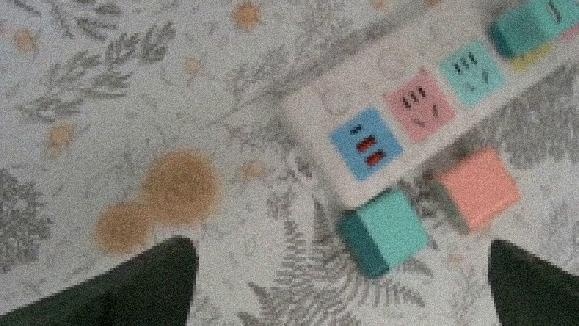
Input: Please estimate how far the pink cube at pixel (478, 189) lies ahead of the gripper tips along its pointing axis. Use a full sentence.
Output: The axial distance from the jaws to the pink cube at pixel (478, 189) is 111 mm.
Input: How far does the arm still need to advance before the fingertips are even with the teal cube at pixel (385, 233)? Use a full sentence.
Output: The approach-axis offset between the TCP and the teal cube at pixel (385, 233) is 82 mm.
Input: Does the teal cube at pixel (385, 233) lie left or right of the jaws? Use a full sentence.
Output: The lateral correction needed for the teal cube at pixel (385, 233) is to the right.
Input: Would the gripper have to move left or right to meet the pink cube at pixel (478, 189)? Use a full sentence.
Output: The pink cube at pixel (478, 189) is positioned to the gripper's right.
